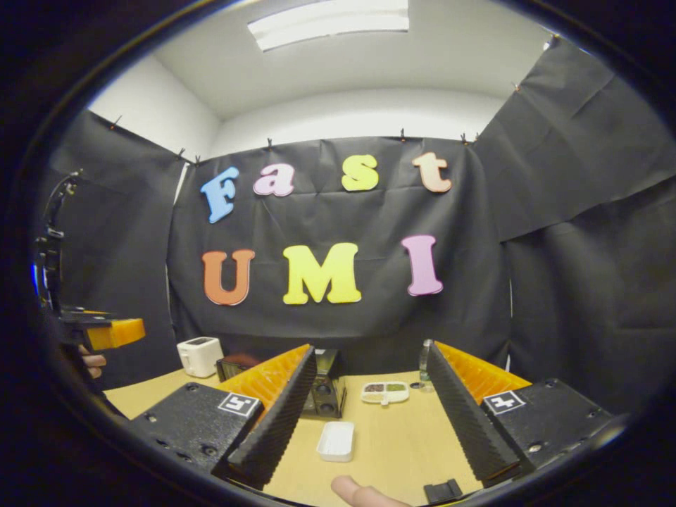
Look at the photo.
[request] is pixel 522,147 further away than 260 mm from cam
[reply] yes
[request] Pixel 378,231 to pixel 241,305, how far? Give it in millimeters.
[reply] 740
[request] Which is closer to where the photo was taken from, pixel 241,305 or pixel 363,375?
[reply] pixel 363,375
[request] Looking at this photo, what's the depth of pixel 517,286? Give it in millimeters.
[reply] 748
[request] Give me the depth of pixel 503,259. Give it in millimeters.
[reply] 856
